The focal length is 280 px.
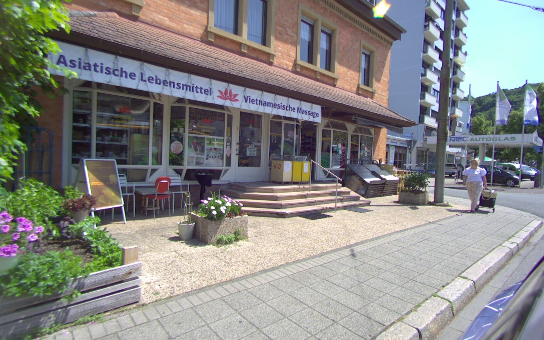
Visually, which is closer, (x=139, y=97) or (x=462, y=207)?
(x=139, y=97)

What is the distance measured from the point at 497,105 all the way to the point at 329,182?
19208 mm

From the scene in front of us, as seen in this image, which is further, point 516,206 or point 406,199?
point 516,206

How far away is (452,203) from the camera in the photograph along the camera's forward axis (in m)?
9.89

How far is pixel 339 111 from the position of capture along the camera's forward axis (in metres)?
10.9

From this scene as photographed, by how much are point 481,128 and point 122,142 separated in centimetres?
7830

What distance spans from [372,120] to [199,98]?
24.0ft

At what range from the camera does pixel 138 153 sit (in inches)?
258

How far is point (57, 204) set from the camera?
3.77 metres

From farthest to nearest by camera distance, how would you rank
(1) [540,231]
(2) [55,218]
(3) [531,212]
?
(3) [531,212] > (1) [540,231] > (2) [55,218]

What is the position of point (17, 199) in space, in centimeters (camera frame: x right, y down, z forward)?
(-305, 38, 342)

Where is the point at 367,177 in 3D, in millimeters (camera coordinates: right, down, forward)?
(3890, 408, 10994)

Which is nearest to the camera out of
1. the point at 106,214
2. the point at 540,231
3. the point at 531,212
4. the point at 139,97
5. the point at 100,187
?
the point at 100,187

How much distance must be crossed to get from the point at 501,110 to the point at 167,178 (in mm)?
23869

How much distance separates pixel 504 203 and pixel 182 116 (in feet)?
45.9

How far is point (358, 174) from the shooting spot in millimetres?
11099

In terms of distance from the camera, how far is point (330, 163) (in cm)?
1077

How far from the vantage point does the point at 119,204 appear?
17.0 feet

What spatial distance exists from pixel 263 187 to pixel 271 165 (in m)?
1.55

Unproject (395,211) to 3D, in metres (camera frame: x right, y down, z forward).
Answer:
(3.60, 1.21, 7.94)

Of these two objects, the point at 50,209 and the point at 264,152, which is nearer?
the point at 50,209

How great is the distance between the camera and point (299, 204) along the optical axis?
23.8 ft

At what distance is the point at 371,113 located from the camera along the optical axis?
10.3 m
